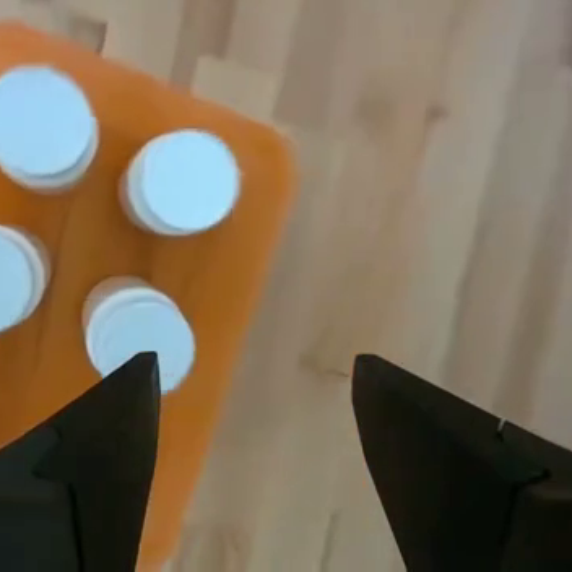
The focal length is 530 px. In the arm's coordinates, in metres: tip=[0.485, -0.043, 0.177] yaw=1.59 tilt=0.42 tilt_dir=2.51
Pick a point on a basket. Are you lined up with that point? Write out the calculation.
Basket: pixel (239, 296)
Going straight down, the gripper lands at: (179, 335)
Gap right in the picture ≈ 0.049 m
Gap up in the picture ≈ 0.010 m
Picture right, in the arm's axes = (cos(yaw), sin(yaw)) = (cos(1.59), sin(1.59)) = (-0.019, 1.000)
Picture up, in the arm's axes = (-sin(yaw), cos(yaw)) = (-1.000, -0.019)
Move = gap right × picture right + gap up × picture up = 0.049 × (-0.019, 1.000) + 0.010 × (-1.000, -0.019) = (-0.011, 0.049) m
Goal = tip + move = (0.485, -0.043) + (-0.011, 0.049) = (0.474, 0.006) m
Distance to move = √((-0.011)² + 0.049²) = 0.050 m
Lined up (within 0.02 m)? 0.050 ≥ 0.02, so no
